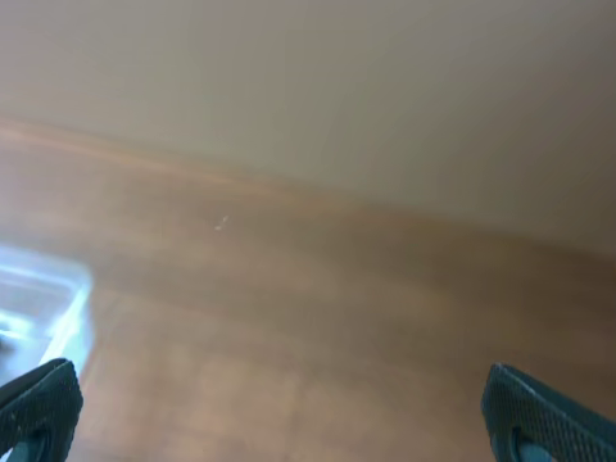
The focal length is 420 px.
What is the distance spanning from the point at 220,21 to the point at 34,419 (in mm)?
482

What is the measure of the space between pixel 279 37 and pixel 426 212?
328 millimetres

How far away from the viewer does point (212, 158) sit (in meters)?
0.607

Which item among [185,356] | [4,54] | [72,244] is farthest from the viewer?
[4,54]

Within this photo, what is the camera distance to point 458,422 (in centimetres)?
42.1

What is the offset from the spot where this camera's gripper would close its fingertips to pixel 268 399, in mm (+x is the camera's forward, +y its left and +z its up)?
(298, 31, -125)

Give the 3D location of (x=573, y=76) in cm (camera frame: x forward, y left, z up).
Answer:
(48.1, -29.5, 17.3)

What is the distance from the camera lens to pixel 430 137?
55.2cm

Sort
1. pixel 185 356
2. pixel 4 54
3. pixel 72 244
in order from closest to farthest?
1. pixel 185 356
2. pixel 72 244
3. pixel 4 54

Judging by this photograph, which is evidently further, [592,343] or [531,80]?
[592,343]

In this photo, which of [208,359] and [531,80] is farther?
[531,80]

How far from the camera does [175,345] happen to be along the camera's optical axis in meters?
0.406

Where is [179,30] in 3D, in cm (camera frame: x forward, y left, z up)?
(47.8, 15.2, 23.6)

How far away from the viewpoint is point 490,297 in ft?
1.800

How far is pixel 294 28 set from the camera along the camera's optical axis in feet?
1.531

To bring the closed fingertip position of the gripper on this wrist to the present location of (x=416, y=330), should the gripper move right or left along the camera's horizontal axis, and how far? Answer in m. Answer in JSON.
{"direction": "right", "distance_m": 0.130}

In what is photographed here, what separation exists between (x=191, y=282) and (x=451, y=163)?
375mm

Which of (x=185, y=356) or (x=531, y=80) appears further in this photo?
(x=531, y=80)

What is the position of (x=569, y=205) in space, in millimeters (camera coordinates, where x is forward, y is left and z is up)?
(608, -368, 35)

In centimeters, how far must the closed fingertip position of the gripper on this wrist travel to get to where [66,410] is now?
4.7

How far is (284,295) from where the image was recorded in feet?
1.568

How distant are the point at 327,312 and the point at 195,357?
154 millimetres

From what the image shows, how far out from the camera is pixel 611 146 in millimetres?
538

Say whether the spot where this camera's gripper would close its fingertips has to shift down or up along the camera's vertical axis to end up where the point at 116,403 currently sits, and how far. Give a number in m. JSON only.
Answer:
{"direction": "down", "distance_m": 0.119}

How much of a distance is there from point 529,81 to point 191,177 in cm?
43.7

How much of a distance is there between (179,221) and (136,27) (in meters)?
0.237

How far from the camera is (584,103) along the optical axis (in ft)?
1.649
